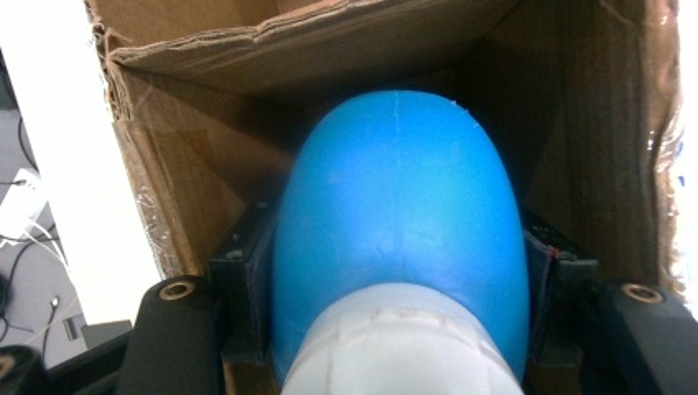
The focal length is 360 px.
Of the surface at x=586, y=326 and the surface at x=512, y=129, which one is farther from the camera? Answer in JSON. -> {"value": "surface at x=512, y=129"}
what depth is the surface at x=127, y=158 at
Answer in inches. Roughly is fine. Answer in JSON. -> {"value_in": 3}
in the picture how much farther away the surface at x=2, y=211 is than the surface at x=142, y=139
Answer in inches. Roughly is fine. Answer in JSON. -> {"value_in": 38}
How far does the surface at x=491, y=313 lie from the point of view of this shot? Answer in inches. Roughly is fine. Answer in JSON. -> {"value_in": 3}
